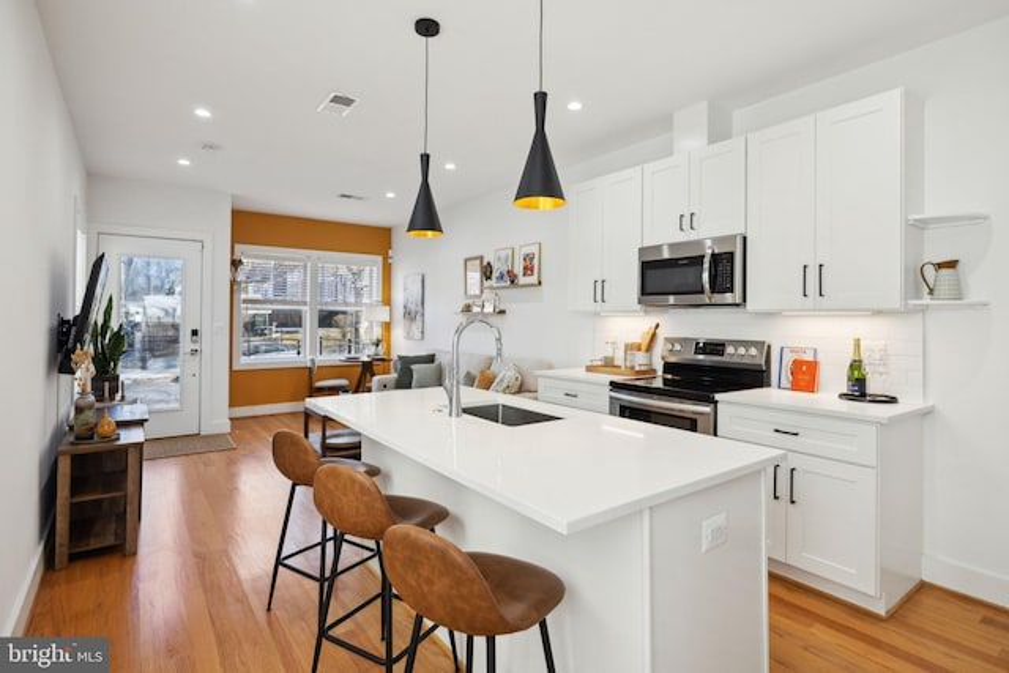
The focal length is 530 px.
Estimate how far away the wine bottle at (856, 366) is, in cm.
292.1
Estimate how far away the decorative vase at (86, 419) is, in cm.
309.2
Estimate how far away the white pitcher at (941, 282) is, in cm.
266.8
